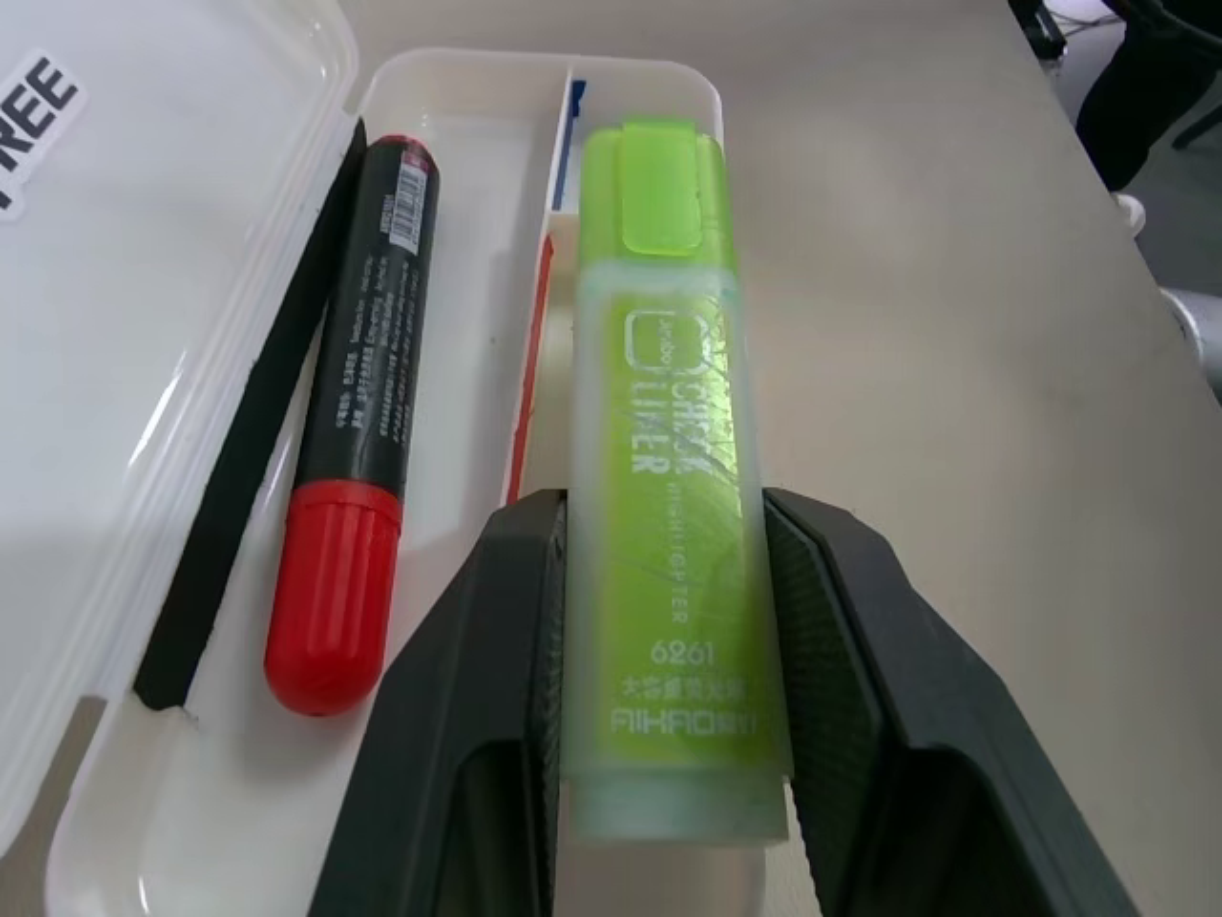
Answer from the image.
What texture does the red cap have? Lengthwise ridges
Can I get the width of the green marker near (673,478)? About 2.3cm.
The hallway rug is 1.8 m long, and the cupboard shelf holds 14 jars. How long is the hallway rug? 1.8 m
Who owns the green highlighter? I can't tell who owns it from the photo.
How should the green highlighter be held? Gently, by its flat sides
